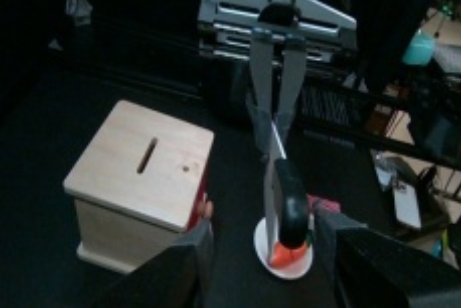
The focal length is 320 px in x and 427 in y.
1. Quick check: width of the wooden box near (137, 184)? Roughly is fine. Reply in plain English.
Side to side, the width of the wooden box near (137, 184) is about 15 centimeters.
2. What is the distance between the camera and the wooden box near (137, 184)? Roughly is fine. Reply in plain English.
The wooden box near (137, 184) sits 38 centimeters from the camera.
